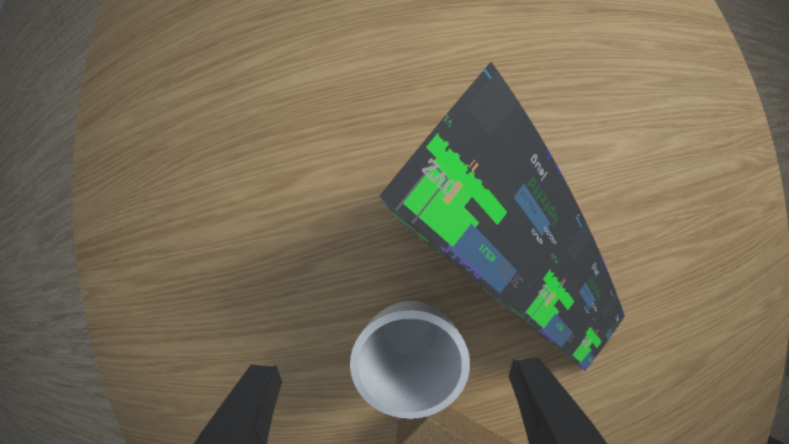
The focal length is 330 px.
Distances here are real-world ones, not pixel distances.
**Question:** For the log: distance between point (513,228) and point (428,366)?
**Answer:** 10 cm.

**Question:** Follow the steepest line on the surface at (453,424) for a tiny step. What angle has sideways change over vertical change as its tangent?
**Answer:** 1 degree.

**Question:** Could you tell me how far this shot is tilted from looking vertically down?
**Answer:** 5 degrees.

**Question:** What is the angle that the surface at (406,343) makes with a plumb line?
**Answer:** 90 degrees.

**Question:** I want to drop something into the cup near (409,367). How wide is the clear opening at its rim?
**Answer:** 4 cm.

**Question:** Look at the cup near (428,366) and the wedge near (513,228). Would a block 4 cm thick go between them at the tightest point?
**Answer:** No.

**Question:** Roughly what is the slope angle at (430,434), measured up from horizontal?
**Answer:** 0 degrees.

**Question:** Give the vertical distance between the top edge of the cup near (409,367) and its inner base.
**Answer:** 6 cm.

